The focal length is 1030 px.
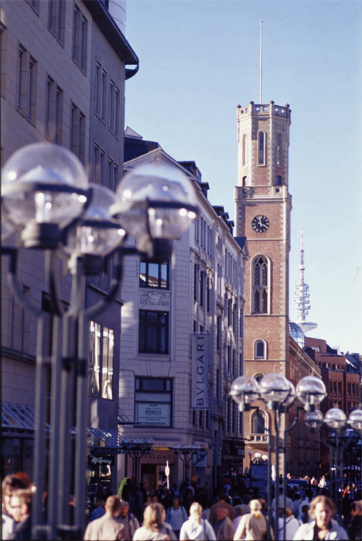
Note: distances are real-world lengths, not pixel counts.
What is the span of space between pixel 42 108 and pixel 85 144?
5.36m

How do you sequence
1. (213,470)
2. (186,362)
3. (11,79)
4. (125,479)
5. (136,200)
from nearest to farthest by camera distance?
1. (136,200)
2. (11,79)
3. (125,479)
4. (186,362)
5. (213,470)

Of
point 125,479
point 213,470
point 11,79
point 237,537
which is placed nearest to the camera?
point 237,537

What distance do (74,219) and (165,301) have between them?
48.8m

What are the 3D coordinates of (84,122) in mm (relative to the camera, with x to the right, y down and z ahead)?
(-3223, -4957, 34500)

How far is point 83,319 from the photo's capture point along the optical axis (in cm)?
794

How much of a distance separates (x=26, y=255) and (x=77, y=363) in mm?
19758

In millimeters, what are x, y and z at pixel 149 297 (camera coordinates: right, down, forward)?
(-1694, 1443, 55750)

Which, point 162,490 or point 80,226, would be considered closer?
point 80,226

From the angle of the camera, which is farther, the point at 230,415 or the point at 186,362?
the point at 230,415

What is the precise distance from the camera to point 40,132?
96.1 feet

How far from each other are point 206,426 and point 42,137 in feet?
125

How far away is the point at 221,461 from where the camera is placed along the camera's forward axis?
71250 millimetres

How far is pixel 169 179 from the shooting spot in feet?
25.6

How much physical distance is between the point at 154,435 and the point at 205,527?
41044 millimetres

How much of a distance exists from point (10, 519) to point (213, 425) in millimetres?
57614

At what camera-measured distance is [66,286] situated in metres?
31.5

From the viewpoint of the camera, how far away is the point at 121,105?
41156 mm

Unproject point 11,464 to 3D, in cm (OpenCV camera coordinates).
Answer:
(-414, 474, 2514)

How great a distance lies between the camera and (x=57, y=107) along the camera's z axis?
3159 cm

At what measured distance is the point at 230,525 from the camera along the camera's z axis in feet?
52.3

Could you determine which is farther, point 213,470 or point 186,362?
point 213,470

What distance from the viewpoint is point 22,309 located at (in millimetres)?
27219
